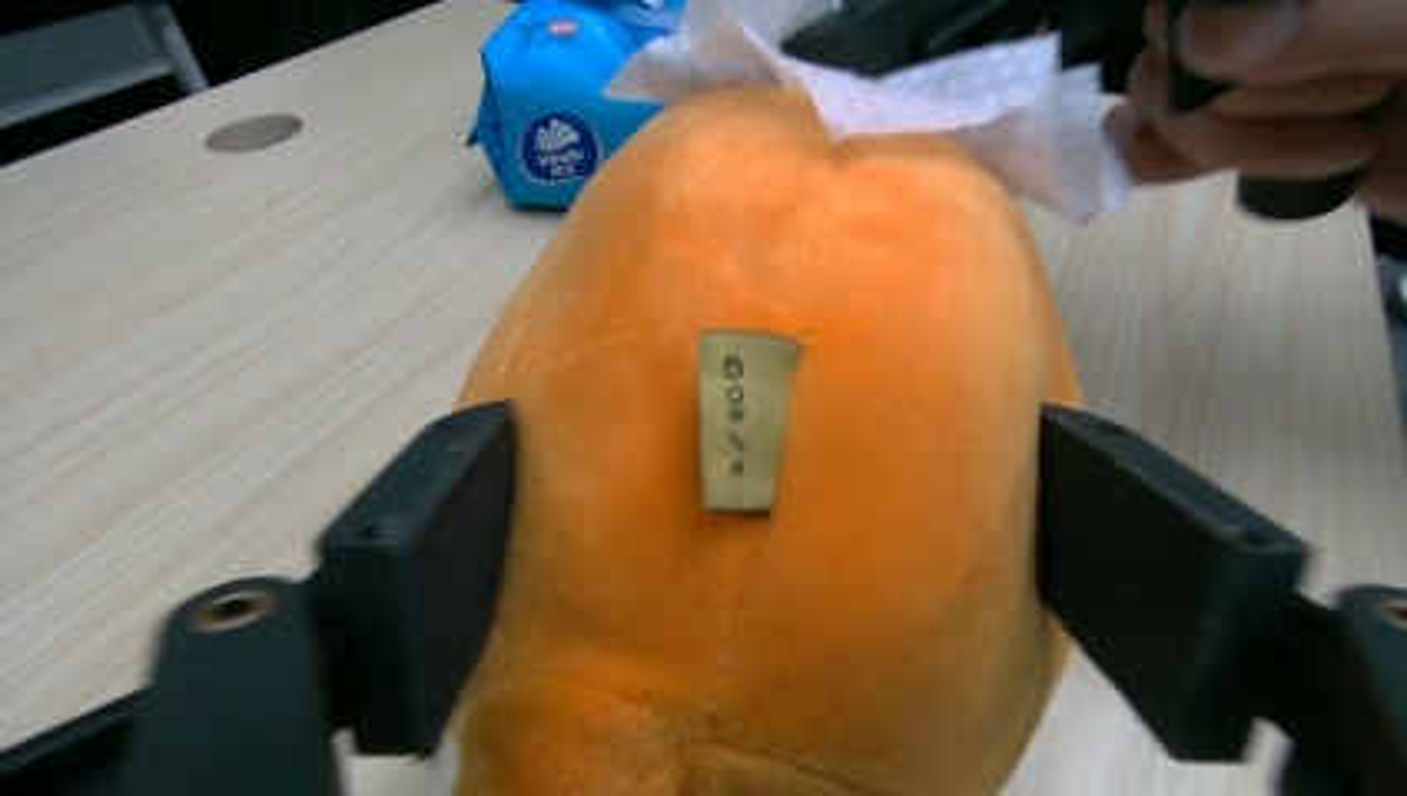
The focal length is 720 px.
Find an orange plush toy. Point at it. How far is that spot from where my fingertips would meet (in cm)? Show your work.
Where the fingertips would meet: at (764, 446), depth ≈ 11.4 cm
Orange plush toy: at (764, 416), depth ≈ 7.8 cm
Ahead = object depth - fingertip depth = 7.8 - 11.4 = -3.6 cm
Right of the fingertips ≈ -0.3 cm
Down from the fingertips ≈ -0.6 cm
Distance = √(ahead² + right² + down²) = √((-3.6)² + (-0.3)² + (-0.6)²) = 3.7 cm
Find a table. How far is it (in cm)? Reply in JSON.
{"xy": [200, 333], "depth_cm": 26.7}
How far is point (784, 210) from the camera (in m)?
0.100
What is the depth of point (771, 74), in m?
0.113
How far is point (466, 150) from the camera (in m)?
0.369
